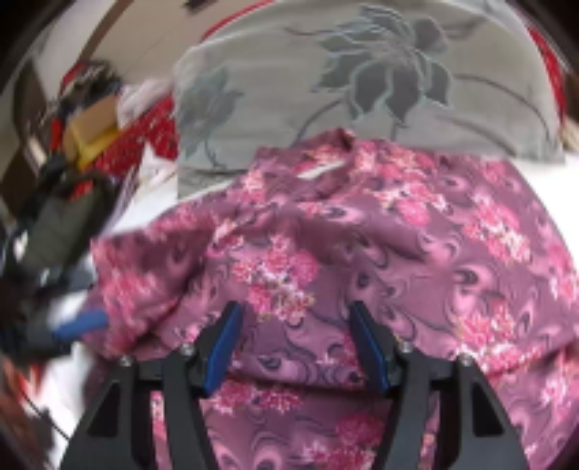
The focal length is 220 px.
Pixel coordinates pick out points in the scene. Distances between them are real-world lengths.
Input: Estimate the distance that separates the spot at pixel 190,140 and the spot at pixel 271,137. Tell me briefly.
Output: Somewhere around 14.3 cm.
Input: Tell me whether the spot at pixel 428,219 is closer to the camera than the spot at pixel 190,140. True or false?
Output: true
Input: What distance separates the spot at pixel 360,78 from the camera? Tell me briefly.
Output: Roughly 17.5 cm from the viewpoint.
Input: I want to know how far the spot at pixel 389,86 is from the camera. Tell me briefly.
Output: Around 16.8 cm.
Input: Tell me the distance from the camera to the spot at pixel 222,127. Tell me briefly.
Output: 24.9 cm or so.
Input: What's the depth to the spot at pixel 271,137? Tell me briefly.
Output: 23.1 cm or so.
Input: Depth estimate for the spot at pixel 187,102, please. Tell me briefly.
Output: About 26.2 cm.
